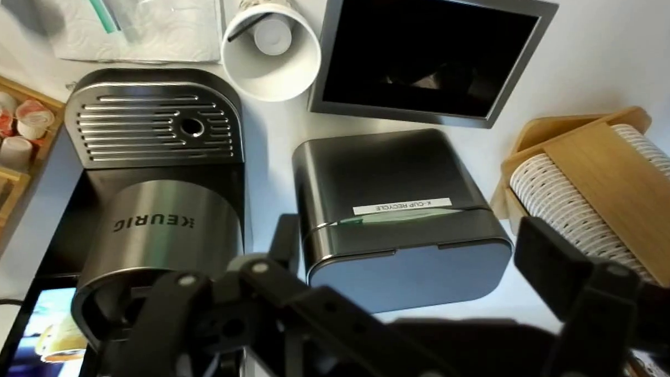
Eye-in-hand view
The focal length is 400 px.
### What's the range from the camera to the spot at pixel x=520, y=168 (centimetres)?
Close to 63.5 cm.

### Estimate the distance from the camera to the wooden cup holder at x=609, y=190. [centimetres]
It's 54.5 cm away.

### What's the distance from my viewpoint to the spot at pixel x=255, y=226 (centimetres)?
68.5 cm.

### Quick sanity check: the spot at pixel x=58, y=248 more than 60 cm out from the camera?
No

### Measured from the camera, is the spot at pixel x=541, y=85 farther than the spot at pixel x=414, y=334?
Yes

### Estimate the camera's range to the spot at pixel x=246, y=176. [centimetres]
The depth is 56.5 cm.

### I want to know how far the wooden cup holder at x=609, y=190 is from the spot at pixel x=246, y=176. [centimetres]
approx 49.2 cm

